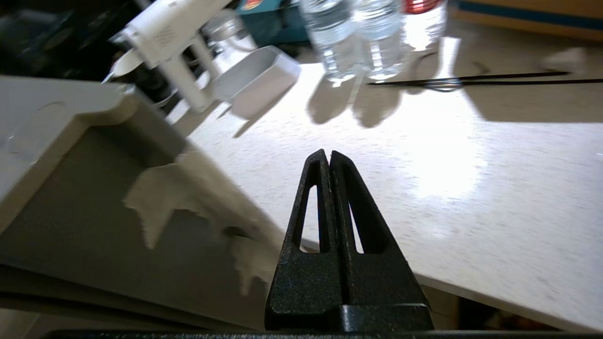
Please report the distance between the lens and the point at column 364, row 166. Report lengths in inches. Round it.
Around 16 in.
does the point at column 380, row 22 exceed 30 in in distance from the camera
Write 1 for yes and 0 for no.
0
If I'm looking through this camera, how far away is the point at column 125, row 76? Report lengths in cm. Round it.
Around 63 cm.
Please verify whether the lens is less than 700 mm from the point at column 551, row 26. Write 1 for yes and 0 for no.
1
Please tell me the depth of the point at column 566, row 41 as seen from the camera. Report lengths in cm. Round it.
Around 40 cm.
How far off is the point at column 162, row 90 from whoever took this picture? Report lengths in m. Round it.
Around 0.69 m.
